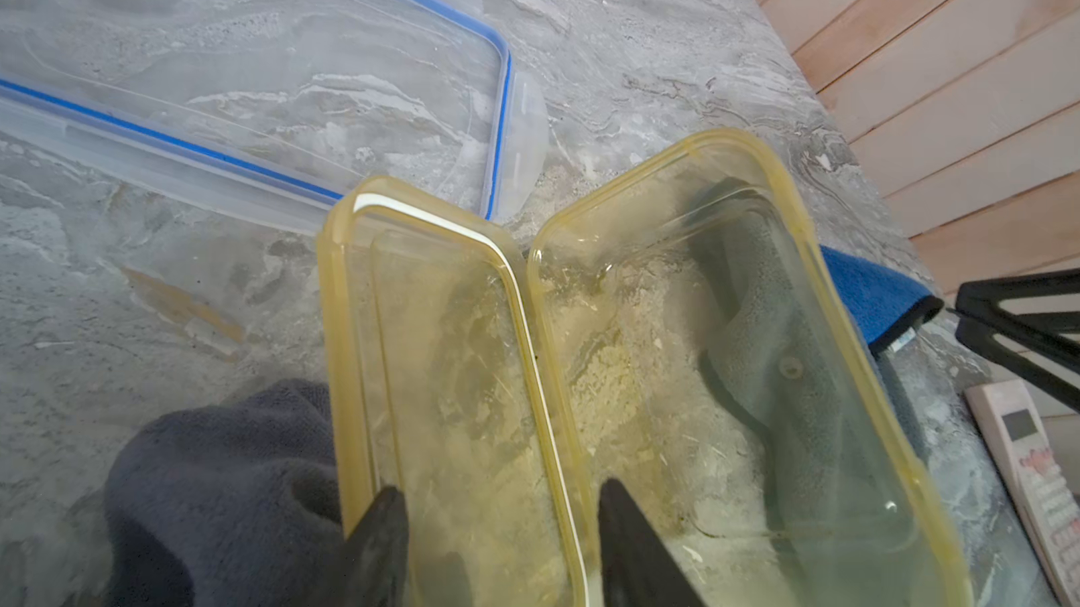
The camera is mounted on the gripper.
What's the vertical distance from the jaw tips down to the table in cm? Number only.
10.0

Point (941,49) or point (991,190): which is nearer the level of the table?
point (991,190)

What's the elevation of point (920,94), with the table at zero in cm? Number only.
5.3

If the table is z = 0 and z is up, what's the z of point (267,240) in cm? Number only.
0.0

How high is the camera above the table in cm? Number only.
19.7

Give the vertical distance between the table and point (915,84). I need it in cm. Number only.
5.4

